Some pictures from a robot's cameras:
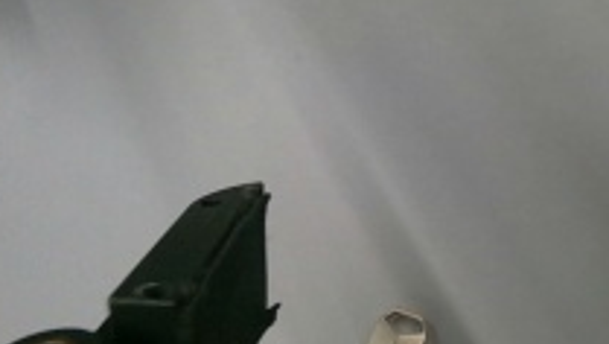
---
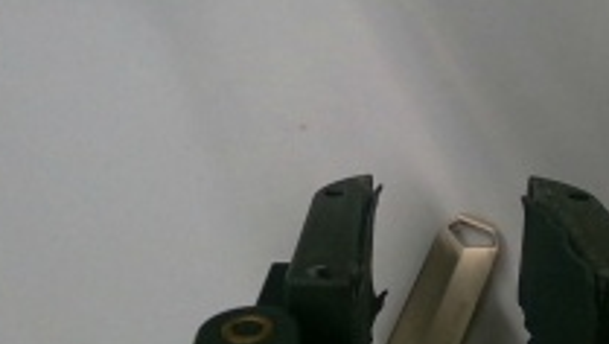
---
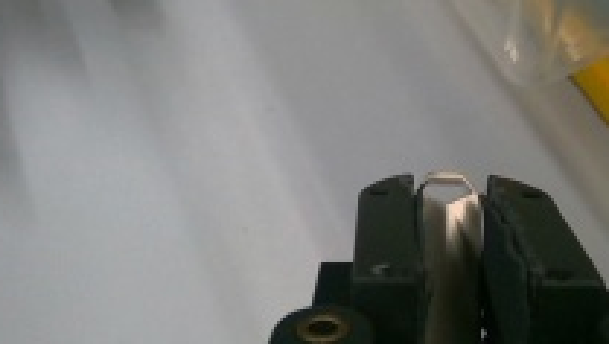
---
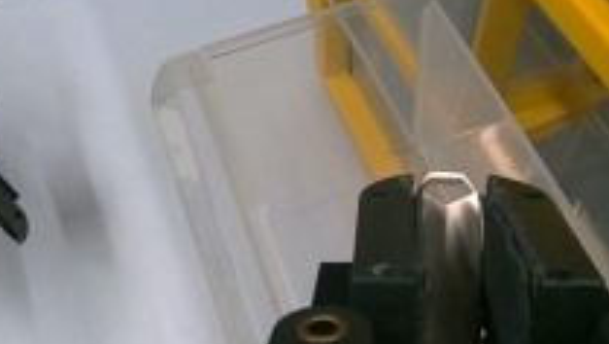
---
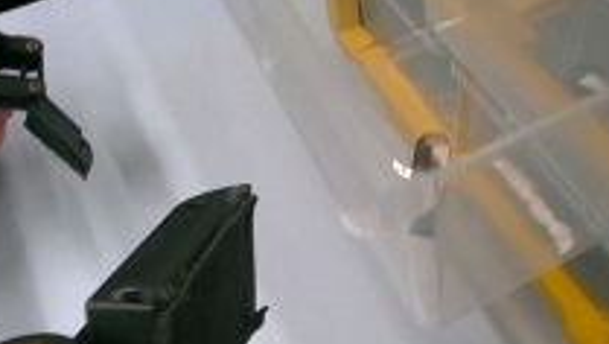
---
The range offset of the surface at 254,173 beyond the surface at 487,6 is 17.6 centimetres.
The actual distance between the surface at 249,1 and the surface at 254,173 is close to 21.7 centimetres.
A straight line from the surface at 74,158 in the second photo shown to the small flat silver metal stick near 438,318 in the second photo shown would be 8.6 centimetres long.
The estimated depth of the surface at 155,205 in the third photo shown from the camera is 27.2 centimetres.
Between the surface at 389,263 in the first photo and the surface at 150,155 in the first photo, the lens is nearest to the surface at 389,263 in the first photo.
